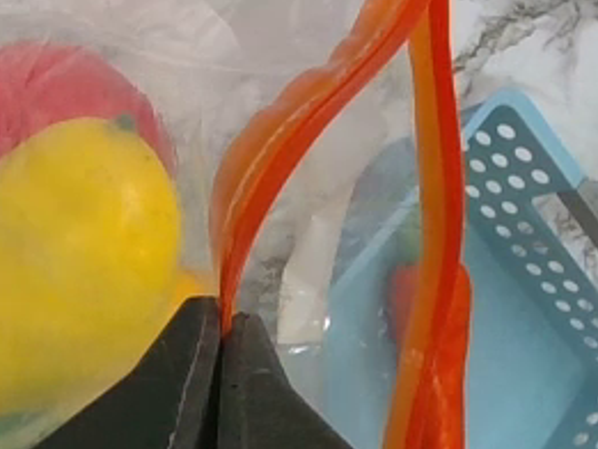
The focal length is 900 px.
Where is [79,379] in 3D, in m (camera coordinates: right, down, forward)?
(-0.055, 0.039, 0.222)

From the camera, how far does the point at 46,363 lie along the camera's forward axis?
221 mm

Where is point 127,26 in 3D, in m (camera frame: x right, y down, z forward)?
(-0.079, -0.091, 0.411)

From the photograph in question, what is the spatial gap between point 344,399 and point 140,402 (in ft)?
1.184

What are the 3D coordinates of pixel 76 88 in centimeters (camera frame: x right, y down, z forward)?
(-7.1, -4.3, 28.2)

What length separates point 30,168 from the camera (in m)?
0.234

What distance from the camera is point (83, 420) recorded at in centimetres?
9.4

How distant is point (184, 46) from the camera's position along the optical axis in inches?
16.91

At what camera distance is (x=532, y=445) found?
1.688 feet

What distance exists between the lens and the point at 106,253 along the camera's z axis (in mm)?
227

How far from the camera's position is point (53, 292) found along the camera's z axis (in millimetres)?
223

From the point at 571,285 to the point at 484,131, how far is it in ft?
0.352

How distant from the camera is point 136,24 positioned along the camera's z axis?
414 mm

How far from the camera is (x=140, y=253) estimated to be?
23.1 cm
